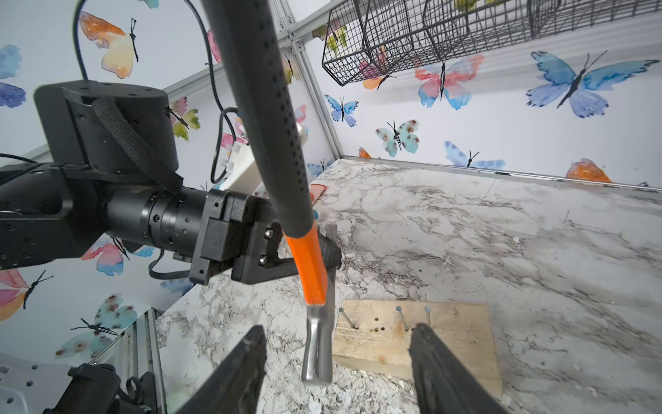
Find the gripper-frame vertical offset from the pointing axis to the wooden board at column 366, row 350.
208 millimetres down
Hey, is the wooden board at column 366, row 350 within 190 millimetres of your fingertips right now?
no
